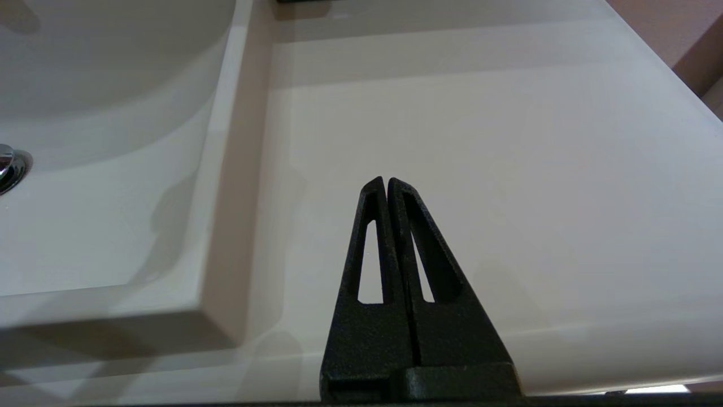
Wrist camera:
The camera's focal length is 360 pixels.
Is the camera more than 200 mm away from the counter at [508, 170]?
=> yes
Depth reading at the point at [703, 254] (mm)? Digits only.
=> 234
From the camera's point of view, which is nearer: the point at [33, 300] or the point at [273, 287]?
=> point at [33, 300]
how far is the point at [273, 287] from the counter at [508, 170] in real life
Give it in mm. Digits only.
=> 195
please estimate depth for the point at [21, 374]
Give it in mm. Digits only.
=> 207
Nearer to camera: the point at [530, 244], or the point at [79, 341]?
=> point at [79, 341]
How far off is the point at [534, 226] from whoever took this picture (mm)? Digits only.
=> 253
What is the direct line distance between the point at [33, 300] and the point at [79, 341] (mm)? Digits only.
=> 32
